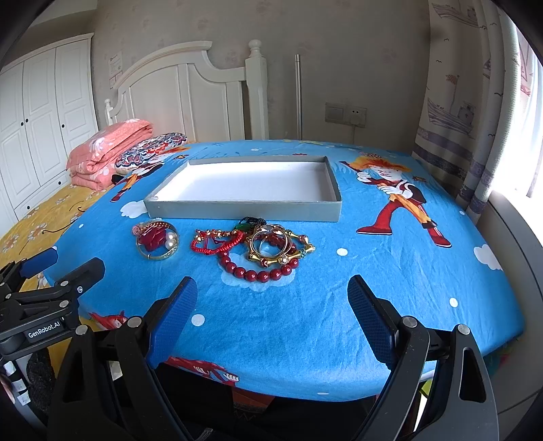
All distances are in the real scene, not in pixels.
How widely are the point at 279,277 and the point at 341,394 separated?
0.419 ft

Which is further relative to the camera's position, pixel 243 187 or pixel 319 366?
pixel 243 187

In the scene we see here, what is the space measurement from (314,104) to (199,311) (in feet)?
2.944

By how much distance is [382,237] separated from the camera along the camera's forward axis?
0.243m

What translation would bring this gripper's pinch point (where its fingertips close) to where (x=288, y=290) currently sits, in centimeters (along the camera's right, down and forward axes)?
(1.4, 2.7, 6.4)

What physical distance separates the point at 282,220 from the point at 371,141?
2.443 ft

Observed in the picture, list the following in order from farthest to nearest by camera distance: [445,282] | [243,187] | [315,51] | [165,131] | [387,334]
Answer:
[165,131]
[315,51]
[243,187]
[445,282]
[387,334]

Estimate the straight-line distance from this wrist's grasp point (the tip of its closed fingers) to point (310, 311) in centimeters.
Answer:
6.8

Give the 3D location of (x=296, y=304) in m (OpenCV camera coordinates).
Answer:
(0.021, 0.073, 0.179)

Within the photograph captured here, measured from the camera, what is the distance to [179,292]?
9.0 centimetres

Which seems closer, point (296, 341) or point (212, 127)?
point (296, 341)

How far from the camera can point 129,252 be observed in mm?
240

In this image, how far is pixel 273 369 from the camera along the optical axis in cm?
13.3

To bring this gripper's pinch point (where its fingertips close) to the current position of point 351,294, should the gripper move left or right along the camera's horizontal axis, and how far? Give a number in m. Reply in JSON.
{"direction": "right", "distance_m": 0.041}

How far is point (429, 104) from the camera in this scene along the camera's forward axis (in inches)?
16.53

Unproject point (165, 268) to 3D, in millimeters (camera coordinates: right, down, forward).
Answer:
(-126, 51, 218)

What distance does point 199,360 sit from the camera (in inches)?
5.55

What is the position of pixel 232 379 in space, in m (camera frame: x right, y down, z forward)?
(-0.035, 0.136, 0.145)

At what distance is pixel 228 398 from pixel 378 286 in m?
0.312

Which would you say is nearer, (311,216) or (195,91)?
(311,216)

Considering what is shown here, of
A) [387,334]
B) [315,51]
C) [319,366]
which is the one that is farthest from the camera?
[315,51]

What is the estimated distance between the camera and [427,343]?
51mm

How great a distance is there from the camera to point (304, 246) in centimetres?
23.7

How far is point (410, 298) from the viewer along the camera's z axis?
16.8 cm

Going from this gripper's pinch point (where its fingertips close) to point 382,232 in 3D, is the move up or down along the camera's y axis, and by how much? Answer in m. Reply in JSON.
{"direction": "up", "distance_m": 0.026}

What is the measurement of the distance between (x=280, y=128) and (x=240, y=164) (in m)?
0.613

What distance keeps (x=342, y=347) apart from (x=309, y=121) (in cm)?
90.3
